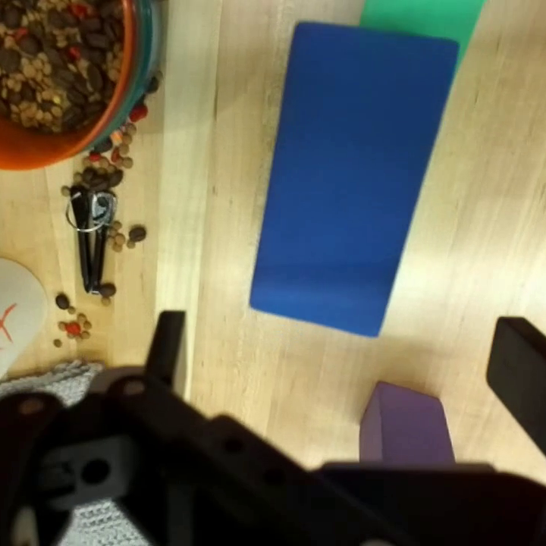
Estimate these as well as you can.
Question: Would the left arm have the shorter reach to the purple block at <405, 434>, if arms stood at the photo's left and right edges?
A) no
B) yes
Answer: A) no

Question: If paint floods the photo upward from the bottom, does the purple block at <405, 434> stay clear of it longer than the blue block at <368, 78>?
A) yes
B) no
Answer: B) no

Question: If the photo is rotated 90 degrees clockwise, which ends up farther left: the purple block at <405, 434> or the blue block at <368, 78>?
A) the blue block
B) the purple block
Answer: B) the purple block

